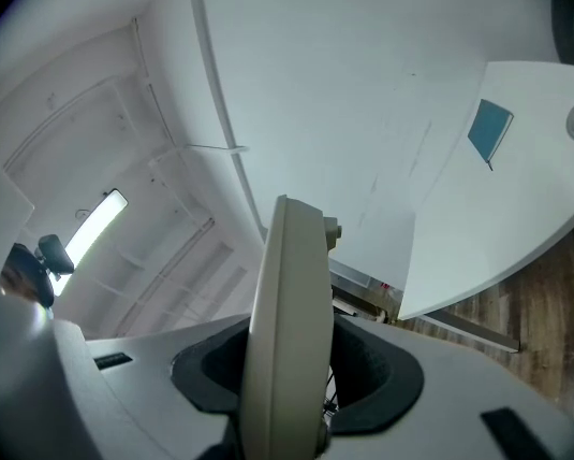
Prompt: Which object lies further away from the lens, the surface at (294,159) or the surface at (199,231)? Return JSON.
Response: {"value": "surface at (199,231)"}

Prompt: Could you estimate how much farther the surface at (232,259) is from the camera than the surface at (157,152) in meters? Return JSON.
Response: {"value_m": 2.46}

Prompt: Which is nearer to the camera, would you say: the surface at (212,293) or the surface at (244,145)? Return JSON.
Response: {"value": "surface at (244,145)"}

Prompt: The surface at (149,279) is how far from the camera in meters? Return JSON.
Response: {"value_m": 2.33}

